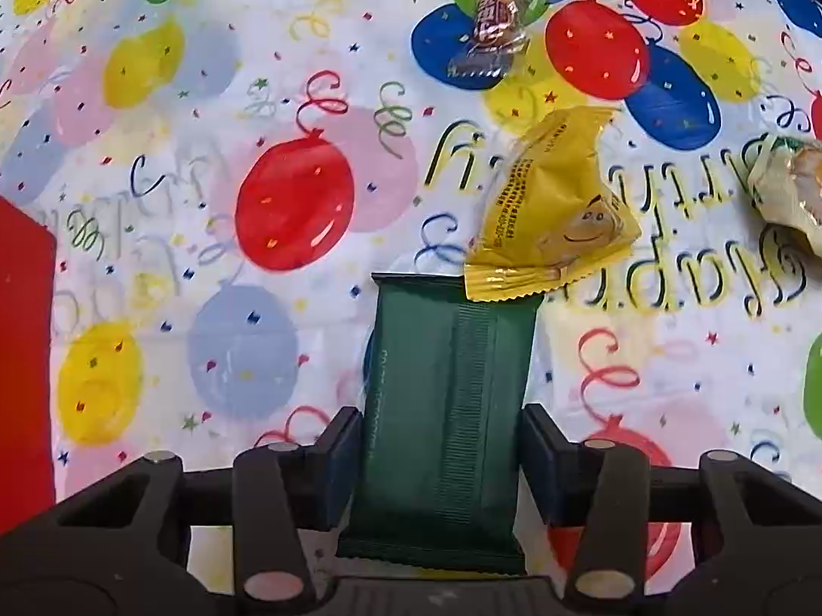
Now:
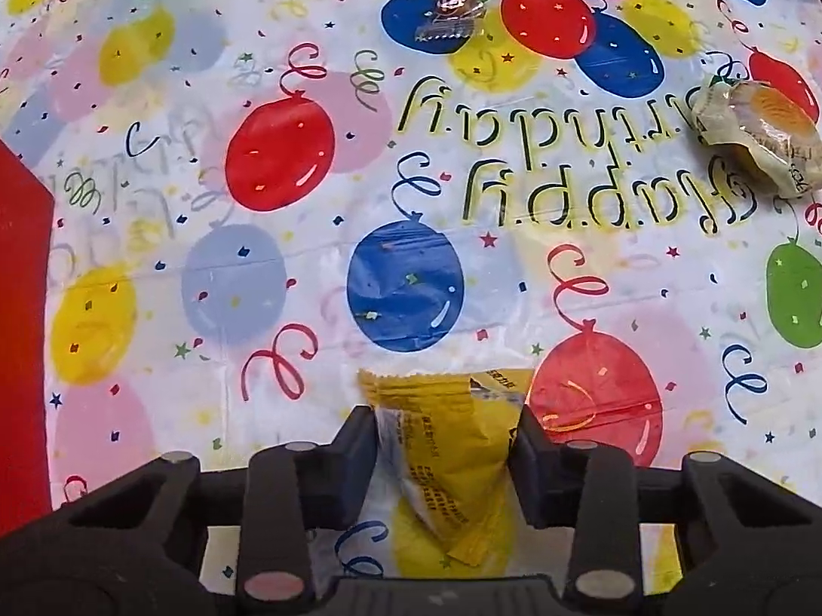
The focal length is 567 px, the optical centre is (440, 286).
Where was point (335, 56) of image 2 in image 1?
[359, 87]
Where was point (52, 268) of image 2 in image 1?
[56, 317]
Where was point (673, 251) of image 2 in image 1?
[713, 337]
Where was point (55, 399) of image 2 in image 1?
[63, 457]
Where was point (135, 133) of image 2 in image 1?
[140, 168]
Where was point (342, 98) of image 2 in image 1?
[365, 140]
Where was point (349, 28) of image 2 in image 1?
[375, 53]
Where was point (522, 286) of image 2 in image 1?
[549, 376]
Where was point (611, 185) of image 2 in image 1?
[653, 258]
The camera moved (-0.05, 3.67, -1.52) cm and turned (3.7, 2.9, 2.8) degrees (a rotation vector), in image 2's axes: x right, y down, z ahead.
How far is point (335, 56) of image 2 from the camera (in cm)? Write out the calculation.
In image 1: (359, 87)
Lens distortion: too large to triangulate
Depth by eye ≈ 22.0 cm
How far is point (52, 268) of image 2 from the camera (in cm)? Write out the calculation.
In image 1: (56, 317)
Lens distortion: too large to triangulate
Depth by eye ≈ 18.2 cm
